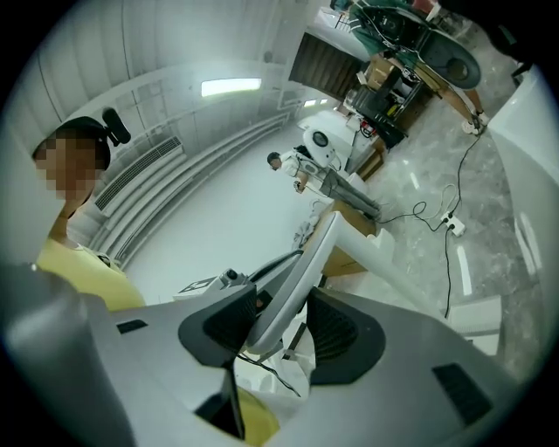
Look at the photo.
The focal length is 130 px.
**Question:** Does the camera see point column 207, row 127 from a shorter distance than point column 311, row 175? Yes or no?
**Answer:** No.

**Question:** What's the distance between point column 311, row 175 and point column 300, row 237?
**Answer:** 0.77 meters.

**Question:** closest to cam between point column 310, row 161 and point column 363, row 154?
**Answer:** Point column 310, row 161.

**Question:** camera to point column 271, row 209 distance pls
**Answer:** 2.11 meters.

